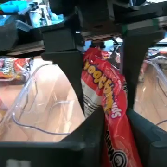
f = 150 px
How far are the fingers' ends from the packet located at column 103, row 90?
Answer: Something like 1.7 centimeters.
